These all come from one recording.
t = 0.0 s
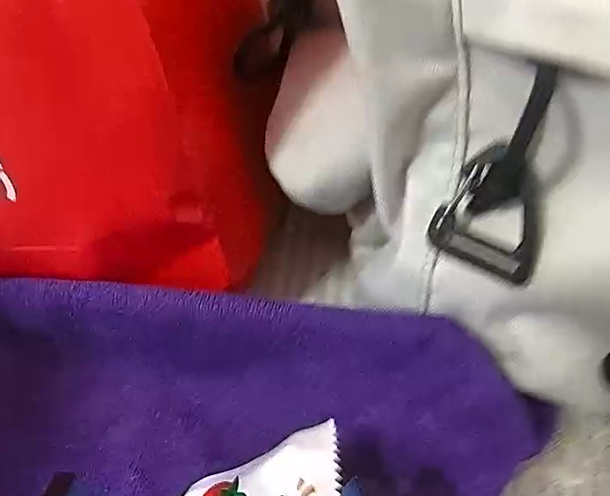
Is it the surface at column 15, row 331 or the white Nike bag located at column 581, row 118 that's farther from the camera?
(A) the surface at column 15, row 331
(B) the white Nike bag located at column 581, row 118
(A)
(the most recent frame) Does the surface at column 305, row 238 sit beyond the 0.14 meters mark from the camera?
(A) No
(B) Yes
(B)
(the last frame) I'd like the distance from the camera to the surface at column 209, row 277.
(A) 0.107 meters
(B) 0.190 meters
(B)
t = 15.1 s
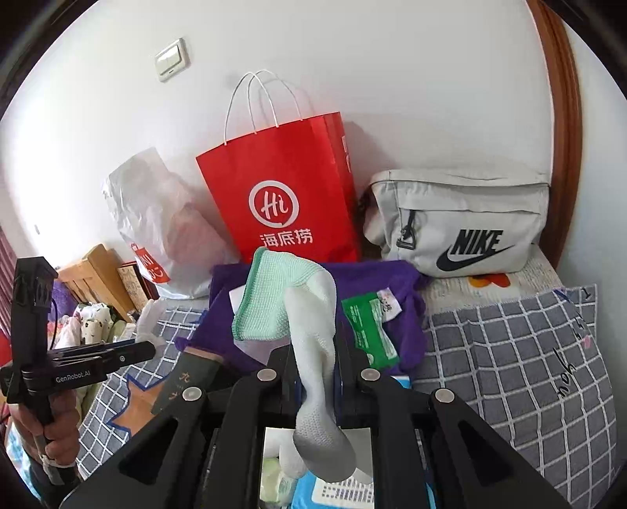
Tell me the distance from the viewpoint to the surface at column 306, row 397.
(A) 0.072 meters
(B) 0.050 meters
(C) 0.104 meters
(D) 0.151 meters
(A)
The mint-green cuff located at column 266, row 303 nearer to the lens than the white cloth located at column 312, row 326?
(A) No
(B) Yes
(A)
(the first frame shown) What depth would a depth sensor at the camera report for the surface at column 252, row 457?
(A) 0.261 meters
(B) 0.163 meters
(B)
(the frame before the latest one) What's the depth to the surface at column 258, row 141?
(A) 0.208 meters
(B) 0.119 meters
(A)
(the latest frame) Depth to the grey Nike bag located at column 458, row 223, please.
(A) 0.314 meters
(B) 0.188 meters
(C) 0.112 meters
(A)
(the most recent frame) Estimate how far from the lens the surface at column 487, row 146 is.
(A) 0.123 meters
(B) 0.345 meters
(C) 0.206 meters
(B)
